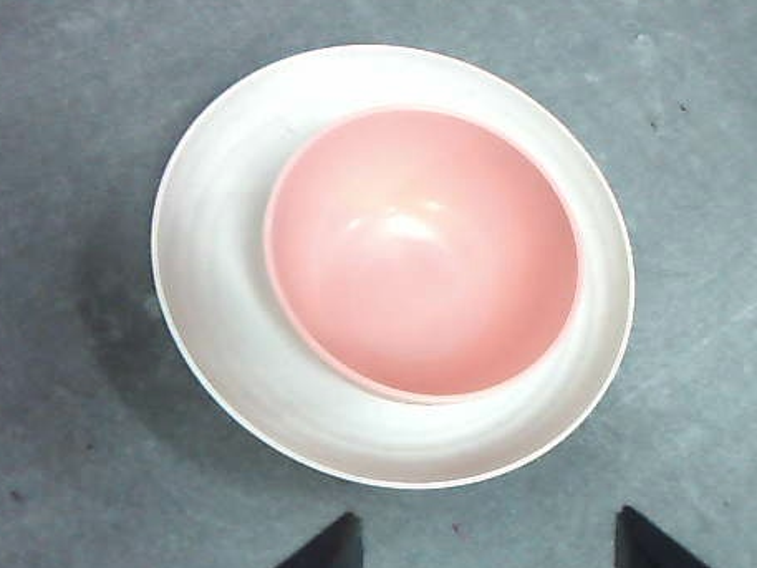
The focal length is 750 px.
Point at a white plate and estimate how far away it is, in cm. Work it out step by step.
Pixel: (234, 335)
Opposite edges: (153, 266), (631, 266)
Size in pixels = 631 - 153 = 478 px
True size ≈ 19.9 cm
Depth = focal length · true size / size in pixels = 750 · 19.9 / 478 = 31.2 cm
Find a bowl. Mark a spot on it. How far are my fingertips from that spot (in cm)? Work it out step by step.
Where the fingertips would meet: pixel (497, 532), depth ≈ 12.3 cm
Bowl: pixel (421, 247), depth ≈ 33.9 cm
Ahead = object depth - fingertip depth = 33.9 - 12.3 = 21.6 cm
Right of the fingertips ≈ -3.2 cm
Down from the fingertips ≈ -7.7 cm
Total distance = √(ahead² + right² + down²) = √(21.6² + (-3.2)² + (-7.7)²) = 23.2 cm
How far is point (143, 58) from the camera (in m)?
0.336
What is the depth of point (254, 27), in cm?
35.9
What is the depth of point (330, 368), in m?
0.302
